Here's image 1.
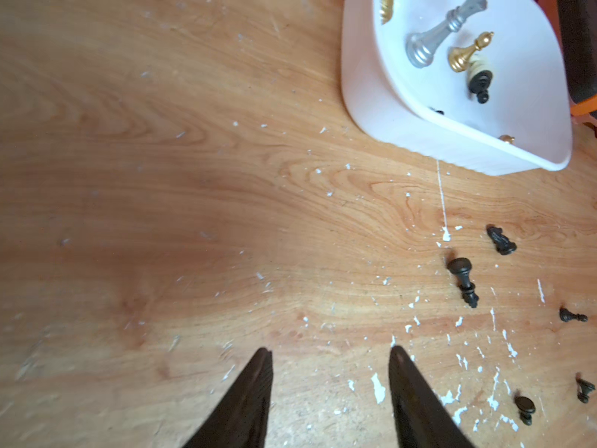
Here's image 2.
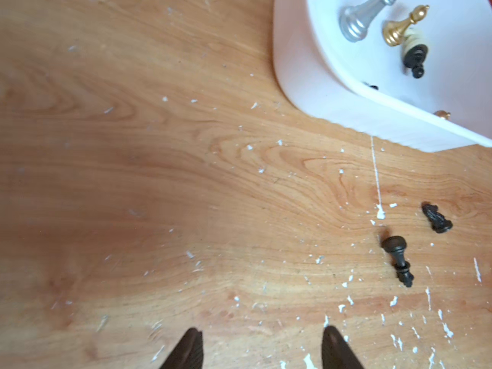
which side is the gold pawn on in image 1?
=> right
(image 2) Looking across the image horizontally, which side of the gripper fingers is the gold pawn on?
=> right
